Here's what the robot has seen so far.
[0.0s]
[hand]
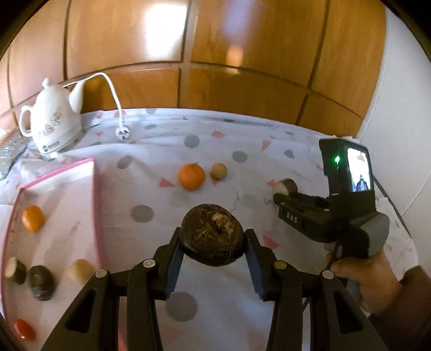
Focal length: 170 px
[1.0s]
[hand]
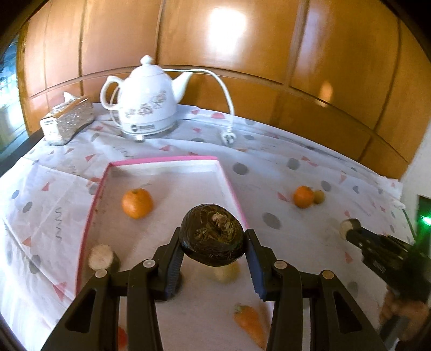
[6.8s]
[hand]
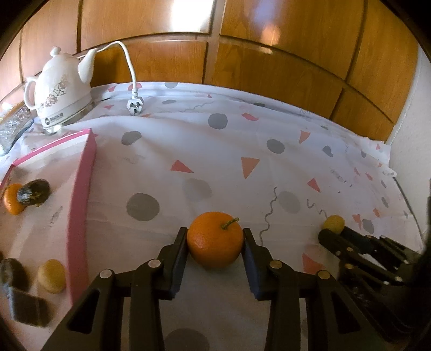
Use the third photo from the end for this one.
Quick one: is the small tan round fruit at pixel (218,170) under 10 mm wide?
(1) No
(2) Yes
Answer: 1
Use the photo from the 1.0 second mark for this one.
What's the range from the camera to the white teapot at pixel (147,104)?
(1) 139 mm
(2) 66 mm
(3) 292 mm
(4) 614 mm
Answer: 3
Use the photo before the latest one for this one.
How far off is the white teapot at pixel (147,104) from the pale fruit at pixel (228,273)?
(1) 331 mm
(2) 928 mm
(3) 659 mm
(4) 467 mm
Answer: 1
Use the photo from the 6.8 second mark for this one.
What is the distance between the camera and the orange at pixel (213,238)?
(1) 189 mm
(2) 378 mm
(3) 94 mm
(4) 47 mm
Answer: 3
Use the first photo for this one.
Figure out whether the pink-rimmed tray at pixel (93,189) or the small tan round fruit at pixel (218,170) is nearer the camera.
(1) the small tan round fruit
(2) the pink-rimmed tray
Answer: 2
